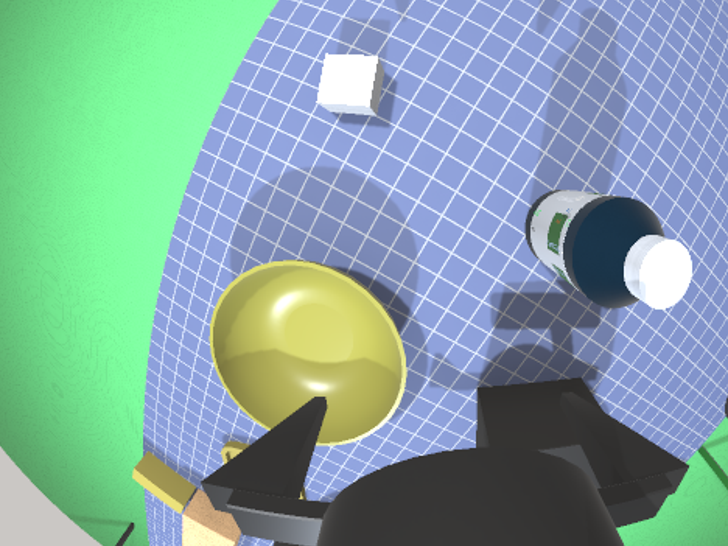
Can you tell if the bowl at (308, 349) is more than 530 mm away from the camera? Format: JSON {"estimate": false}
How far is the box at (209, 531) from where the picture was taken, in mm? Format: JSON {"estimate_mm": 336}
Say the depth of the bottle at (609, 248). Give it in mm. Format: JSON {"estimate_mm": 130}
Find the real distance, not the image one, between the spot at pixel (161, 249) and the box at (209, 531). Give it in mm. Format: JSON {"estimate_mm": 1149}
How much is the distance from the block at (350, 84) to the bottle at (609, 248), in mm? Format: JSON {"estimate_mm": 173}
